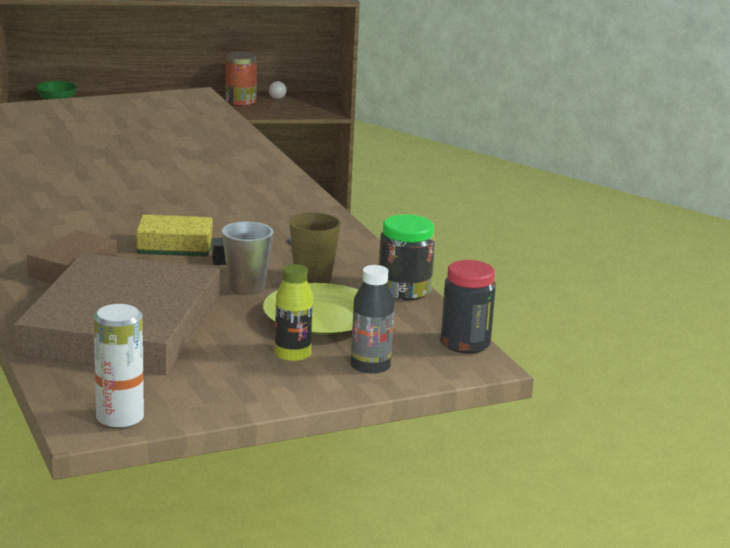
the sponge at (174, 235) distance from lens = 2.17 m
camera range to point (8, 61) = 3.66 m
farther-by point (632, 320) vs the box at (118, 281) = 2.02 m
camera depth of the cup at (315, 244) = 2.07 m
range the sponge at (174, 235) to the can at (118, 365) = 0.51 m
